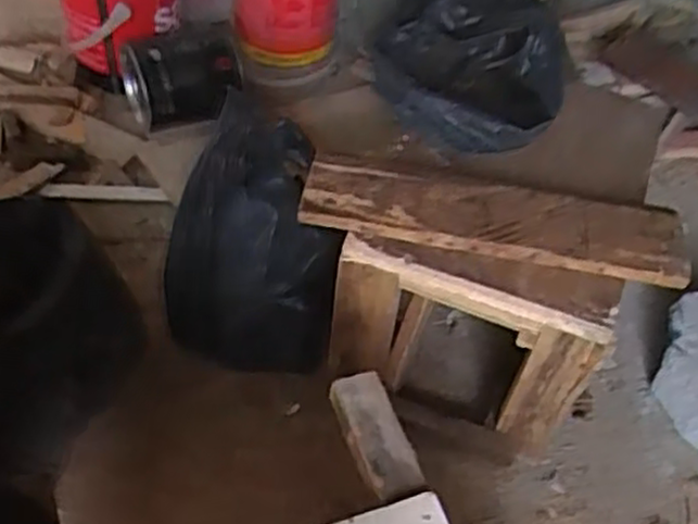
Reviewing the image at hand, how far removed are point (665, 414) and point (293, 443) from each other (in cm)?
38.6

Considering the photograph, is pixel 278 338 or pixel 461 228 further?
pixel 278 338

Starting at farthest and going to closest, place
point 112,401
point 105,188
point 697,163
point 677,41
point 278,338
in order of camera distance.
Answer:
point 677,41 → point 697,163 → point 105,188 → point 278,338 → point 112,401

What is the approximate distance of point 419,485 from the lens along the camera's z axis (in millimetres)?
505

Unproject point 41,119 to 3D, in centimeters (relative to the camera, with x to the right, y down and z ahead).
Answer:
(-38.4, -17.7, 103.7)

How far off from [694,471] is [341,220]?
1.445 feet

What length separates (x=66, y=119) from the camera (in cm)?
103.5

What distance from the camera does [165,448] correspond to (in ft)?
2.47

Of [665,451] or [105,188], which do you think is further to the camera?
[105,188]

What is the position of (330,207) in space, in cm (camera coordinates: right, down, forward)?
(-1.5, -4.4, 66.7)

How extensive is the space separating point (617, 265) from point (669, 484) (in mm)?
267

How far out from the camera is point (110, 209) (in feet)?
3.15

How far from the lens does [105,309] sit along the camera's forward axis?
75.1 centimetres

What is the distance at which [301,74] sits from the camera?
3.844ft

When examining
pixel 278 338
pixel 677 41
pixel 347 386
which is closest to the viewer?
pixel 347 386

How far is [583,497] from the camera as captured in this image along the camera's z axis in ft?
2.50

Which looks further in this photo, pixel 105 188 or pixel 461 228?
pixel 105 188

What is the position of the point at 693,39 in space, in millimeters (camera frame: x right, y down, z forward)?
(563, -362, 1340)

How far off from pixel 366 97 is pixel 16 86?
0.46m

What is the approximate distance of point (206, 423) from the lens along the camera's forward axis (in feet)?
2.52

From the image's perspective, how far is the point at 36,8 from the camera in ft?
3.77

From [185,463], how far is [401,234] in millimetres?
304

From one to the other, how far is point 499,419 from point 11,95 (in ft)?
2.44
